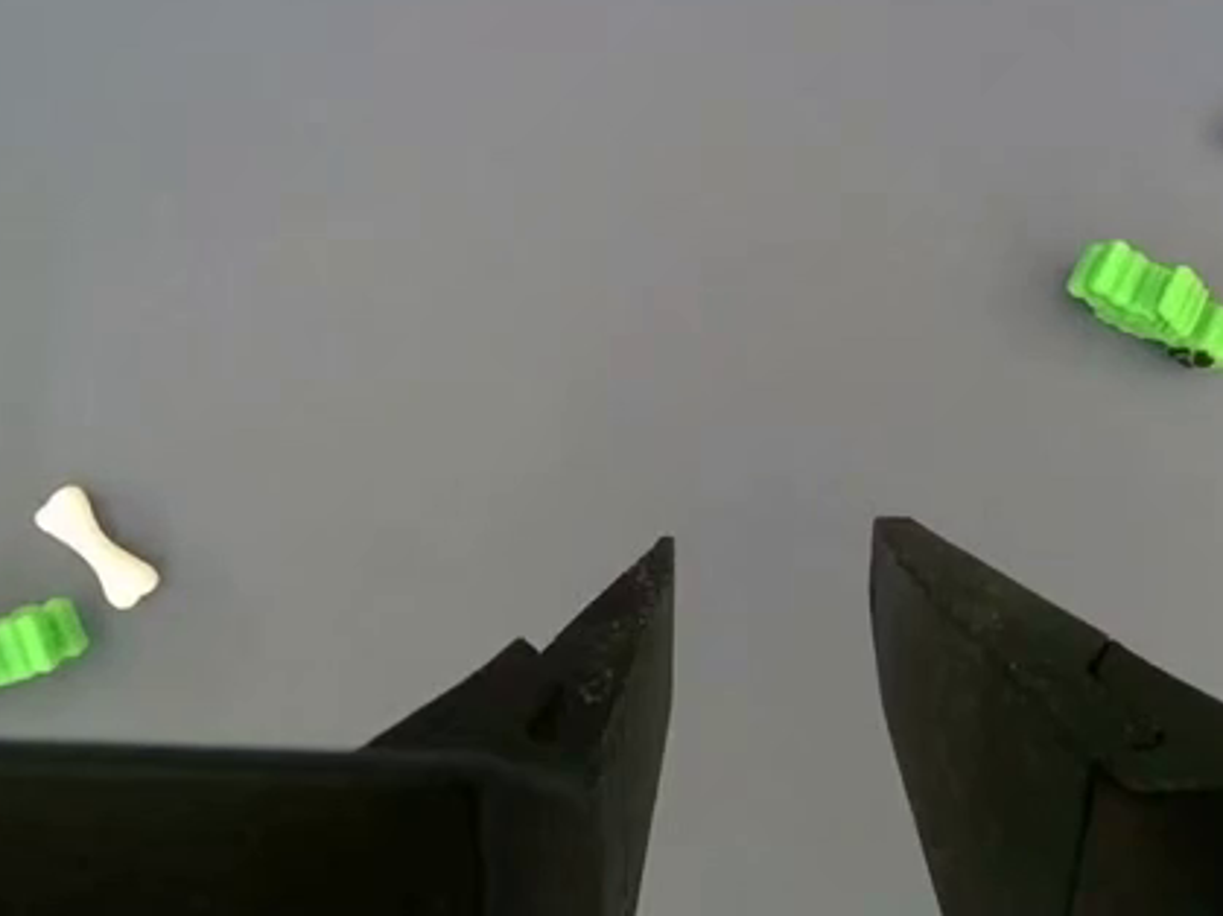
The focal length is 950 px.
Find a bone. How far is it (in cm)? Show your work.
Position in the image: (94, 544)
Endpoints: (50, 497), (145, 596)
Span in pixels = sqrt((145 - 50)^2 + (596 - 497)^2) = 137 px
True span: about 2.5 cm
Distance from the camera = focal length * true span / span in pixels = 950 * 2.5 / 137 = 17.3 cm
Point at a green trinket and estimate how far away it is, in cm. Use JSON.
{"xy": [1157, 301], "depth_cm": 17.2}
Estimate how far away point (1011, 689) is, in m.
0.068
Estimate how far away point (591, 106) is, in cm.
18.4
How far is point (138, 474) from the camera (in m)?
0.178
